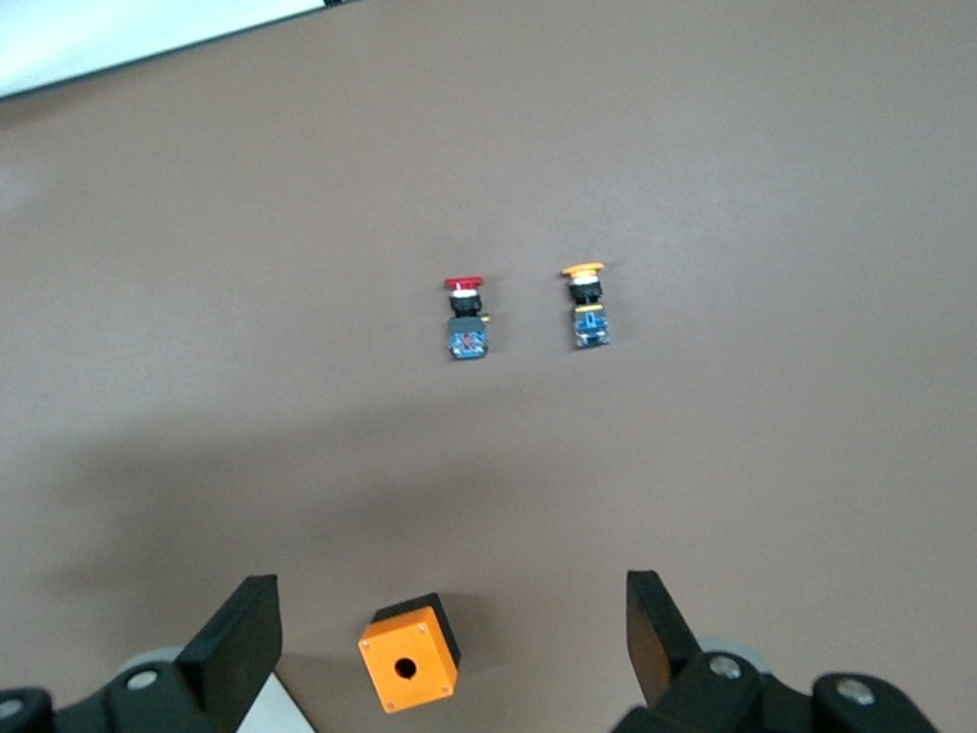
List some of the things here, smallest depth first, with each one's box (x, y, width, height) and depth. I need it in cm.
1. blue toy with yellow top: [562, 261, 47, 87], 54.9 cm
2. orange and black cube: [359, 593, 100, 120], 56.4 cm

